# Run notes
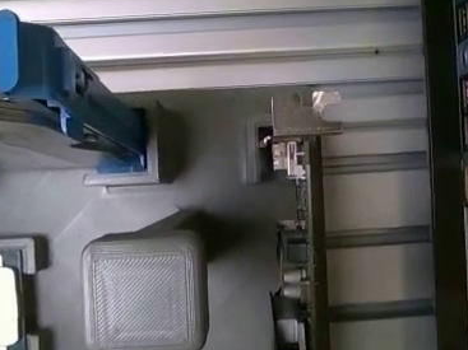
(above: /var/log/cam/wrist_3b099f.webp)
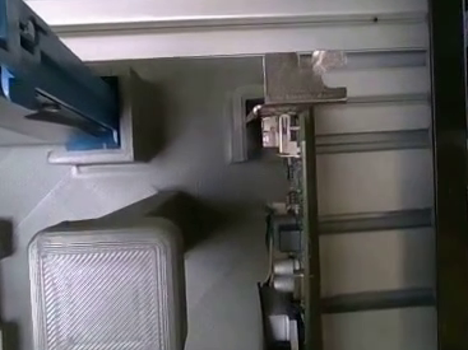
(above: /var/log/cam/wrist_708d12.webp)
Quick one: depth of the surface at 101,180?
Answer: 22.9 centimetres.
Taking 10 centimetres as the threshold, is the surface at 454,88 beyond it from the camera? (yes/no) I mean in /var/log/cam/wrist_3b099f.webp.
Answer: Yes.
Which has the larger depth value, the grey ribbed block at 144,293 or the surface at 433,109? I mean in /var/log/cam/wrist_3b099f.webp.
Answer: The surface at 433,109.
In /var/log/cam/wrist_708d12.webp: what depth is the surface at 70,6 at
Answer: 23.4 centimetres.
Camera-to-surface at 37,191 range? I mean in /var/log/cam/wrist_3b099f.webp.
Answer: 25.2 centimetres.
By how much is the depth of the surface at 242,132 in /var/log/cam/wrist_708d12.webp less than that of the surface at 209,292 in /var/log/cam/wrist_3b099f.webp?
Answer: 5.8 centimetres.
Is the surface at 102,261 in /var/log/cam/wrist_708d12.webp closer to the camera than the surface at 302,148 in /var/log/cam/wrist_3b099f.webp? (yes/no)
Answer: Yes.
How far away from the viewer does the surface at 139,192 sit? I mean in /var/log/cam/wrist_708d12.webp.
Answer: 23.0 centimetres.
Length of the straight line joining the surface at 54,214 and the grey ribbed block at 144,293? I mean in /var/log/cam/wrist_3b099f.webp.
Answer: 15.3 centimetres.
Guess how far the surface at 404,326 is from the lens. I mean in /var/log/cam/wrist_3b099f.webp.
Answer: 25.7 centimetres.
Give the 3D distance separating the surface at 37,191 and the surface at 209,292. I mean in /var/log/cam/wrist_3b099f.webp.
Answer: 9.9 centimetres.
